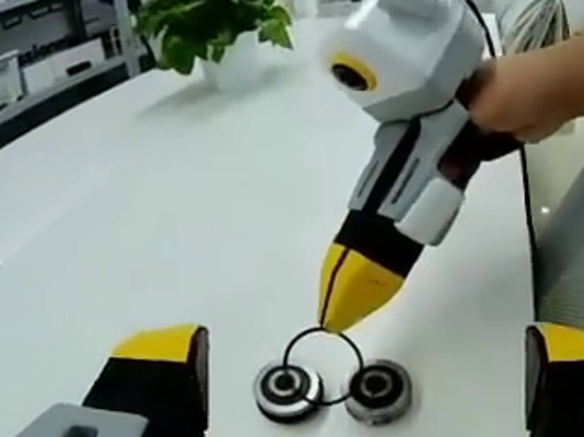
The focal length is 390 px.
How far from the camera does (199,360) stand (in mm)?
105

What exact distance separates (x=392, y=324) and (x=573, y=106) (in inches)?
7.72

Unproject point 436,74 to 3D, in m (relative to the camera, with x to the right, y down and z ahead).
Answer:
(0.066, -0.067, 0.165)

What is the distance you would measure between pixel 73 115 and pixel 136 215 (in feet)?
2.453

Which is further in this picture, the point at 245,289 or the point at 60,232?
the point at 60,232

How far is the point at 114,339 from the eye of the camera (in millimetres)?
305

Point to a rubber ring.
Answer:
(321, 336)

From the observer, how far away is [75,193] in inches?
21.86

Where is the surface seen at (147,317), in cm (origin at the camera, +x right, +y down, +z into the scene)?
(-12.9, 8.9, 32.3)

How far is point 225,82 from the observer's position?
85.6 centimetres

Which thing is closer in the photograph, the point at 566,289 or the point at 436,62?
the point at 436,62

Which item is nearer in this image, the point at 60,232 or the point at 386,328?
the point at 386,328

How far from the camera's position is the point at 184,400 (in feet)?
0.271

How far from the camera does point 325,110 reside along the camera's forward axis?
2.172 feet

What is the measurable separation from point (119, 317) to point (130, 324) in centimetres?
1.8

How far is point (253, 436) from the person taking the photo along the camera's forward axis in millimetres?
222

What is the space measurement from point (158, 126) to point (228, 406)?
0.627 meters

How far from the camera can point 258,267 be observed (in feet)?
1.169
